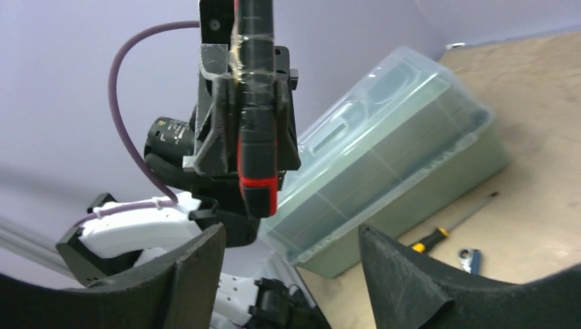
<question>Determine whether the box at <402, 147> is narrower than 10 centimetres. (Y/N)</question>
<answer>N</answer>
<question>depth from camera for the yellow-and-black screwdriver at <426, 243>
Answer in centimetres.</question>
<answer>47.6 centimetres</answer>
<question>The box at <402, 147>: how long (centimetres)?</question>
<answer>40.7 centimetres</answer>
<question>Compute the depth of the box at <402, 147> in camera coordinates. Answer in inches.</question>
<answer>17.3 inches</answer>
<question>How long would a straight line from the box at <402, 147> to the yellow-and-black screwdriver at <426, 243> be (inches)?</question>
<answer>6.5 inches</answer>
